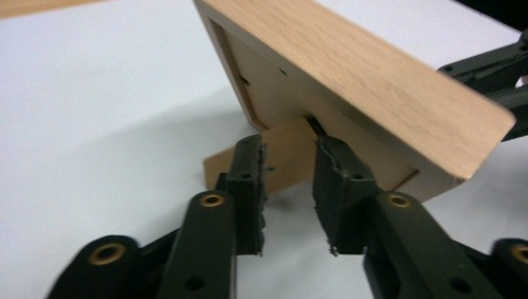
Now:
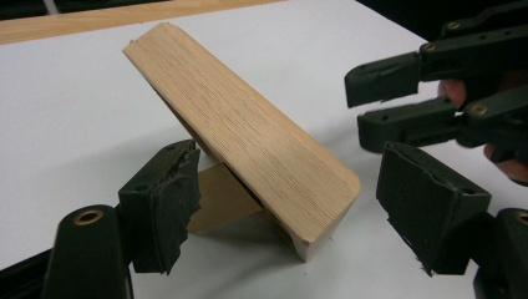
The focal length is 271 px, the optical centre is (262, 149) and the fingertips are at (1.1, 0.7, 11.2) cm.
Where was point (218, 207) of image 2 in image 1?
[289, 168]
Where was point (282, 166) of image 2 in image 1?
[413, 99]
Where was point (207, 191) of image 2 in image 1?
[276, 152]
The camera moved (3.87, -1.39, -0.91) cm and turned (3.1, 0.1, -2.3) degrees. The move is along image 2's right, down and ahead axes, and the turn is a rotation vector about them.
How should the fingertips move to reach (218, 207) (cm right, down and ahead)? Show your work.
Match in image 1: (289, 168)
Lens distortion: small
Without the rotation = (289, 168) rotated by (-3.1, -0.1, 2.3) degrees = (288, 184)
Disparity in x = 288 − 218 = 70 px
Pixels from centre = 288 − 262 = 26 px
Depth = (focal length × move right − pixels from centre × move ahead) ÷ disparity = (271 × 3.87 − 26 × (-0.91)) ÷ 70 = (1048.77 − (-23.66)) ÷ 70 = 1072.43 ÷ 70 = 15.3 cm
Right of the camera = (x − centre x) × depth ÷ focal length = (218 − 262) × 15.3 ÷ 271 = -2.5 cm
Down from the camera = (y − centre y) × depth ÷ focal length = (207 − 149) × 15.3 ÷ 271 = 3.3 cm
Offset = (right, down, depth) − fingertips = (-2.5, 3.3, 15.3) − (1.1, 0.7, 11.2) = (-3.6, 2.6, 4.1) cm
Is that point where the fingertips would close? no
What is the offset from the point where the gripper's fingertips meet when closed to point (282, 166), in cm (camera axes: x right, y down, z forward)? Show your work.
Match in image 1: (413, 99)
Lens distortion: small
Without the rotation = (413, 99) rotated by (-3.1, -0.1, 2.3) degrees = (413, 120)
Disparity in x = 413 − 282 = 131 px
Pixels from centre = 413 − 262 = 151 px
Depth = (focal length × move right − pixels from centre × move ahead) ÷ disparity = (271 × 3.87 − 151 × (-0.91)) ÷ 131 = (1048.77 − (-137.41)) ÷ 131 = 1186.18 ÷ 131 = 9.1 cm
Right of the camera = (x − centre x) × depth ÷ focal length = (282 − 262) × 9.1 ÷ 271 = 0.7 cm
Down from the camera = (y − centre y) × depth ÷ focal length = (166 − 149) × 9.1 ÷ 271 = 0.6 cm
Offset = (right, down, depth) − fingertips = (0.7, 0.6, 9.1) − (1.1, 0.7, 11.2) = (-0.4, -0.1, -2.1) cm
Is that point where the fingertips would close? yes
